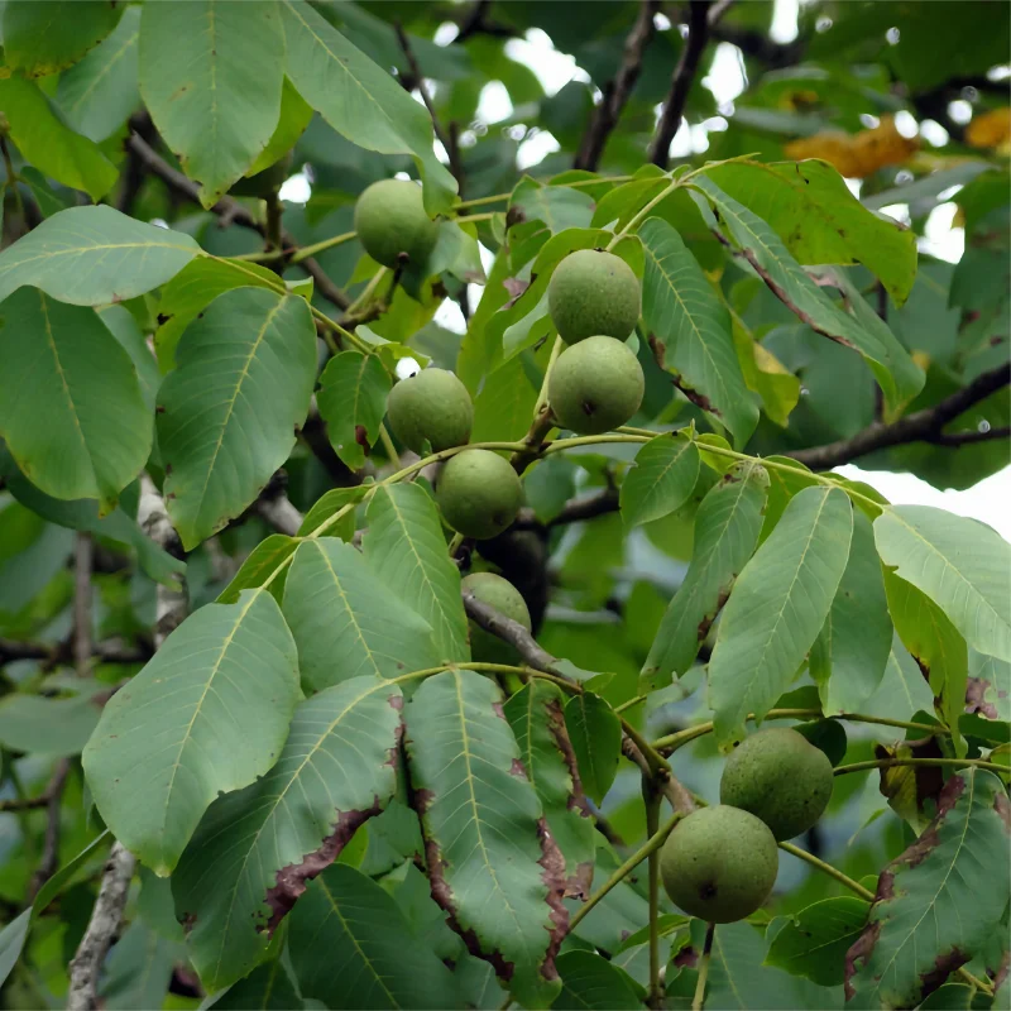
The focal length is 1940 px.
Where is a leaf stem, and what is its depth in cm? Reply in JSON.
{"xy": [790, 714], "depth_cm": 86.1}
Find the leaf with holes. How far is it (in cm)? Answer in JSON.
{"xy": [286, 824], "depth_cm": 73.0}
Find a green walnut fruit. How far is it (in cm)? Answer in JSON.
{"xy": [719, 865], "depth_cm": 79.1}
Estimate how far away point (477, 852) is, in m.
0.738
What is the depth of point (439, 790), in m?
0.752
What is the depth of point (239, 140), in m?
0.863
